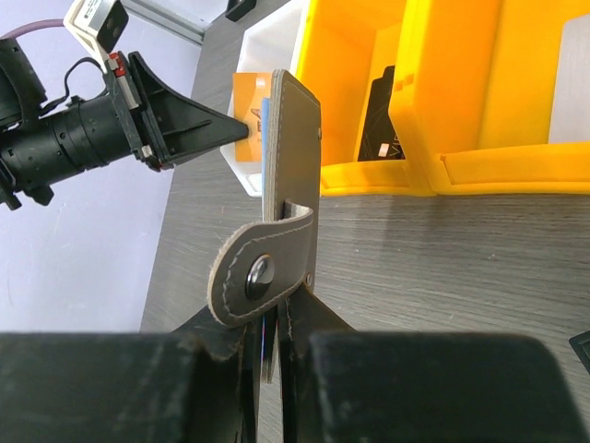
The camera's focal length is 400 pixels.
Seen from the camera, the spot at (471,222) lies further off than the spot at (253,291) by about 7.6 in.
The spot at (315,84) has a depth from the camera of 13.6 in.
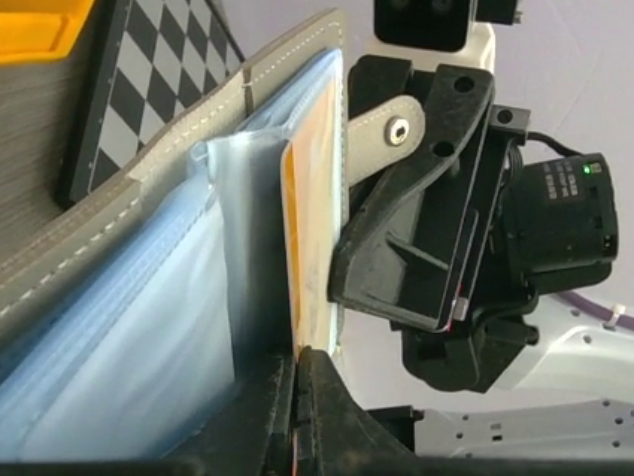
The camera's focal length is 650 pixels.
Seen from the camera, the spot at (582,114) lies further off than the spot at (518,372) by about 13.0 in.
The spot at (272,393) has a depth from the camera of 4.1 in.
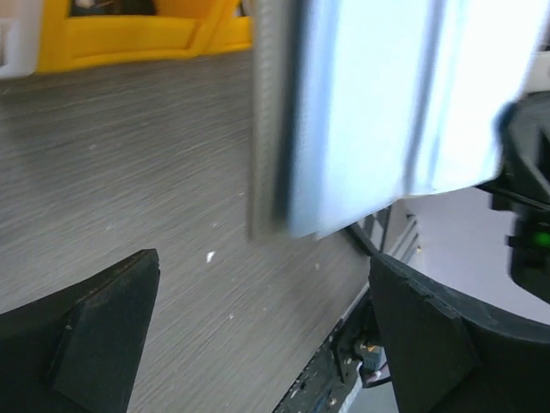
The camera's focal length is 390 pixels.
The spot at (192,126) has a depth from the camera of 12.3 in.
